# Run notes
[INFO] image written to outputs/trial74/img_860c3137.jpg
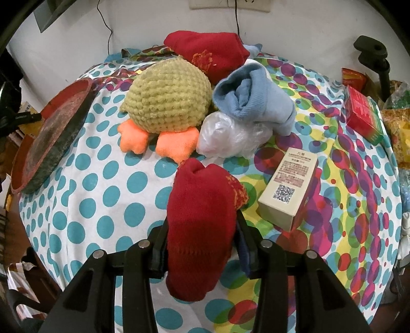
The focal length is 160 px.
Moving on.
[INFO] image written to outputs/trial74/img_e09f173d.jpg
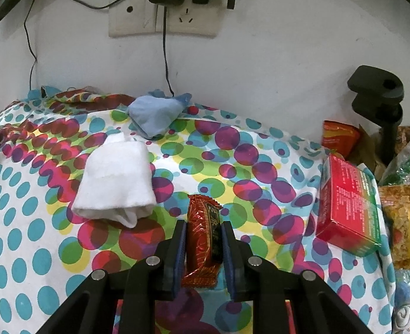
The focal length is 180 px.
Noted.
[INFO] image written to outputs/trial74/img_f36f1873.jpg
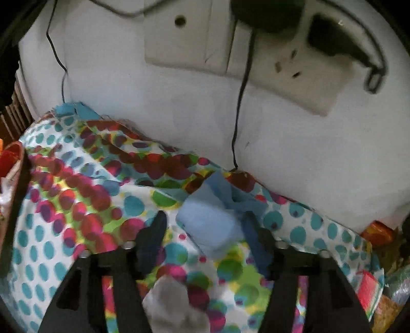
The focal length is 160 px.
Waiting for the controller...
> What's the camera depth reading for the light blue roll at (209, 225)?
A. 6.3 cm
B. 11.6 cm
B.
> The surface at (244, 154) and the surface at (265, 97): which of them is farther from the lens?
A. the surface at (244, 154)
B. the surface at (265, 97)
A.
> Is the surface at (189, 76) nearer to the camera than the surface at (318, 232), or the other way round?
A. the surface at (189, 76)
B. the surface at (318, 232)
A.
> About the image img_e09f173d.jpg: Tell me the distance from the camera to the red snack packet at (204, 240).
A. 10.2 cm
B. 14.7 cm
A.
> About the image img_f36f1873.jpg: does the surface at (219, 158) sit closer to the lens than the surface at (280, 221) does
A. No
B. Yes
A.
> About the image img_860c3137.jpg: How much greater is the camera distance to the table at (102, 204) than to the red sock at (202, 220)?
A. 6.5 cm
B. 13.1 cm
A.
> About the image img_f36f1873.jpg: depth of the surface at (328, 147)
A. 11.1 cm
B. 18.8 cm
A.
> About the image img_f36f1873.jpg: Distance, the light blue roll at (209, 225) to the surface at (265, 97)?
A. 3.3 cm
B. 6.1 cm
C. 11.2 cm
C.
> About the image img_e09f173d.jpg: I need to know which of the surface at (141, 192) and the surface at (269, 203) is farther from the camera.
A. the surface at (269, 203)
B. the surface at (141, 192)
A.
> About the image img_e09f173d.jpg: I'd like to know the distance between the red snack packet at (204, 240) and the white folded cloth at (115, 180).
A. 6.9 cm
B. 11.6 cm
A.
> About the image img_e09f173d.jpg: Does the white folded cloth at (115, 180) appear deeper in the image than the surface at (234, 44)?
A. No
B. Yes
A.
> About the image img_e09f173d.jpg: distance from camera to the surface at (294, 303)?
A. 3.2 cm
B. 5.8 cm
B.
